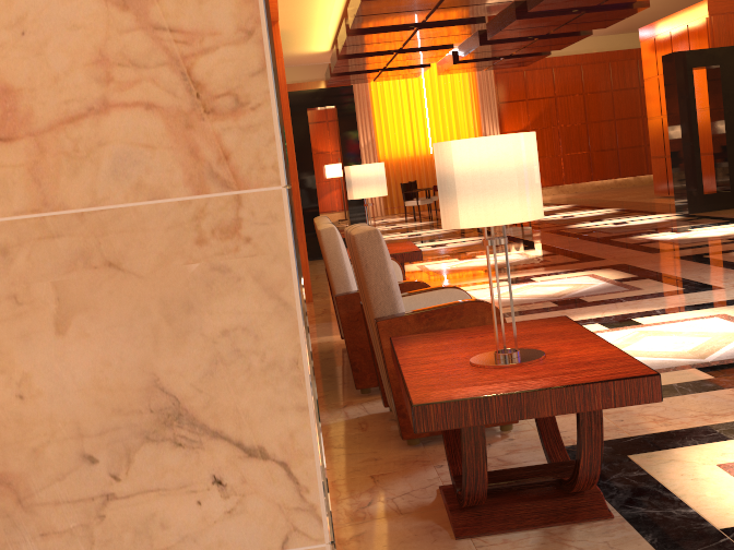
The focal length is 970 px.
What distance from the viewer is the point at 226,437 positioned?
1.60 m

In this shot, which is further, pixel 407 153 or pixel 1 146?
pixel 407 153

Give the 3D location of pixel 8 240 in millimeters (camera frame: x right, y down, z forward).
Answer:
(-561, -54, 1538)

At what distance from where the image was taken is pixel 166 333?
61.8 inches

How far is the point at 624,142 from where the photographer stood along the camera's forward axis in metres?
26.3

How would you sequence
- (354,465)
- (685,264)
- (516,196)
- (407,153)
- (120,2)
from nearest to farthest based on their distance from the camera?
(120,2) < (516,196) < (354,465) < (685,264) < (407,153)

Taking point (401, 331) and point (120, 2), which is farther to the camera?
point (401, 331)

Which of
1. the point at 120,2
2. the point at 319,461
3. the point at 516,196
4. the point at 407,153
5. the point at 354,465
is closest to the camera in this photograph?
the point at 120,2

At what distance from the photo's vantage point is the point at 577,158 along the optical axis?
86.1 ft

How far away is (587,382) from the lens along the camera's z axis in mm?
2758

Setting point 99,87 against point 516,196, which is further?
point 516,196

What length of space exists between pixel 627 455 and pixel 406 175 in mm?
22388

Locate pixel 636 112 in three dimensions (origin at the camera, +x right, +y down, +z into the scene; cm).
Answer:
(741, -446, 2625)

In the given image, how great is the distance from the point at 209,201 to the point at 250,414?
35 cm

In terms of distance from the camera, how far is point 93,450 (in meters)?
1.58

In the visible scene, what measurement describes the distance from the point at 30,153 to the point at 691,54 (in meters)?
14.4

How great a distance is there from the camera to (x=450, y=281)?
992cm

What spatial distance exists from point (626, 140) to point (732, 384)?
22793 millimetres

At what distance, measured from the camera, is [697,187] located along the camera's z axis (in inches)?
579

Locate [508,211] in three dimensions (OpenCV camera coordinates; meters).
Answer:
(0.44, -0.20, 2.98)

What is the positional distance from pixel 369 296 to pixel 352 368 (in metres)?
1.11

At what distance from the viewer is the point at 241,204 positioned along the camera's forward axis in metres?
1.56

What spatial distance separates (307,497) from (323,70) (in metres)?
24.6
